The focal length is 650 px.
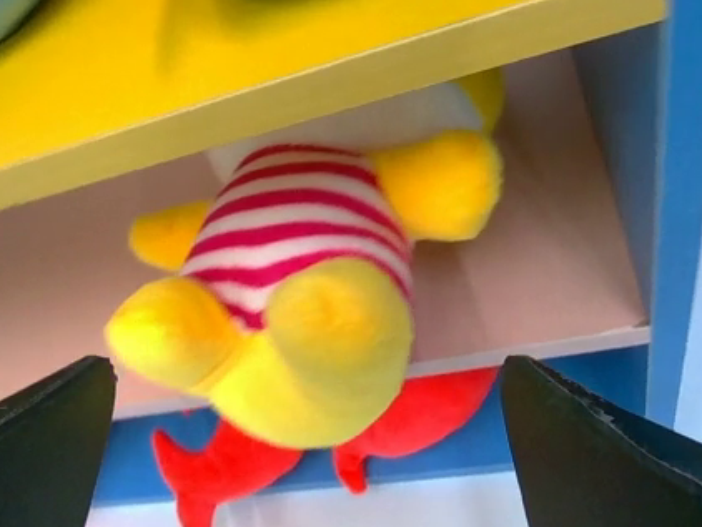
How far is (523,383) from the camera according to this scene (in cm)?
13.7

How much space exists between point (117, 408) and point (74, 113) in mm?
159

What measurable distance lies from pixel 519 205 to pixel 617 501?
0.570ft

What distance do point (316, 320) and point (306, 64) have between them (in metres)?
0.06

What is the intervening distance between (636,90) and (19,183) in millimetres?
151

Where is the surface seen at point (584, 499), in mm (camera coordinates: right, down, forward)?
(38, 38, 105)

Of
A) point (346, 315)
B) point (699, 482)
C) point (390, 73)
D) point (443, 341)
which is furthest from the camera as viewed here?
point (443, 341)

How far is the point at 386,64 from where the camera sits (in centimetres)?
12.7

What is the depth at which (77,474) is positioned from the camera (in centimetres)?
12.2

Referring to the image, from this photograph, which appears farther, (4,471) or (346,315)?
(346,315)

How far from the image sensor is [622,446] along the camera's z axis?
0.309ft

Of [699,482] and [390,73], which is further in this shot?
[390,73]

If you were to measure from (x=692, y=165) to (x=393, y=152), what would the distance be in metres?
0.09

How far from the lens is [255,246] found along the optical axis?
19.5cm

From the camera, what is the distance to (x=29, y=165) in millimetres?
148

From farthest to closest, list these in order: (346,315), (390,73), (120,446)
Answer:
(120,446)
(346,315)
(390,73)

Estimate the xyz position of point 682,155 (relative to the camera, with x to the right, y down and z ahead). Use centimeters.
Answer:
(7.4, -2.4, 14.9)

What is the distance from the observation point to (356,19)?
0.427ft

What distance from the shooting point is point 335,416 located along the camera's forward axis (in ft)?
0.63

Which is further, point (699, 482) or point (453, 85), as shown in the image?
point (453, 85)

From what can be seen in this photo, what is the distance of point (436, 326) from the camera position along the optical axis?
240 millimetres

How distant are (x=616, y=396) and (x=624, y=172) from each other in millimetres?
161

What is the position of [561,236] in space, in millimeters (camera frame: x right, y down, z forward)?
(77, -10, 243)
